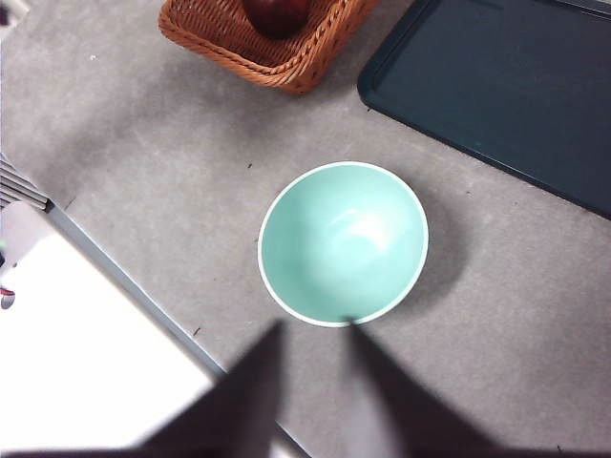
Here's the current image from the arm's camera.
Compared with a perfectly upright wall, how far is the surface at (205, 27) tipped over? 24 degrees.
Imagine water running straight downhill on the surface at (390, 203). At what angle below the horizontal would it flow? 73 degrees.
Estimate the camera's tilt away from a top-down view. 28 degrees.
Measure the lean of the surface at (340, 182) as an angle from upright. 19 degrees.
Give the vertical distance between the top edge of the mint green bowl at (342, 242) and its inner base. 5.5 centimeters.
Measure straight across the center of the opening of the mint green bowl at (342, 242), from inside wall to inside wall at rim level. 10.7 centimeters.
